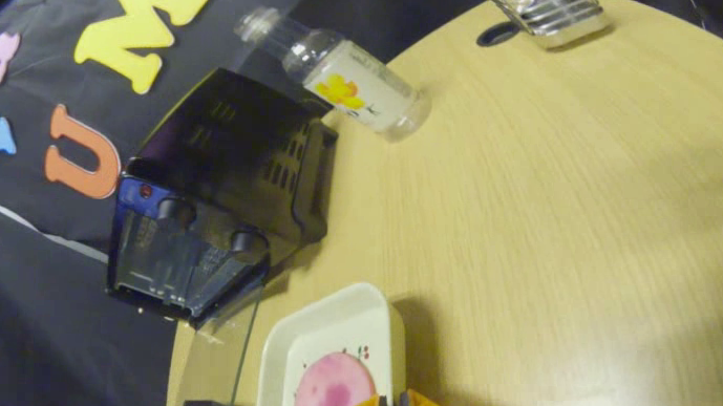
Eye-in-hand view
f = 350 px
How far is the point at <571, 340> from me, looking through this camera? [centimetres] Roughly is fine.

11

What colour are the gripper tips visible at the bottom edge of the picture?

The visible gripper tips are orange.

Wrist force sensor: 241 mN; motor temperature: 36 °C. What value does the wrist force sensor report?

The wrist force sensor reports 241 mN.

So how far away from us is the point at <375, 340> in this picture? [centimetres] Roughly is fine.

17

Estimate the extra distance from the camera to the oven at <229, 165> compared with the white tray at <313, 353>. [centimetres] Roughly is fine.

9

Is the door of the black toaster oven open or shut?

The door of the toaster oven is open.

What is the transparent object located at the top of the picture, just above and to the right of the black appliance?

It is a clear bottle with a label showing a yellow flower.

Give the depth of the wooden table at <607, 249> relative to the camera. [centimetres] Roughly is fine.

12

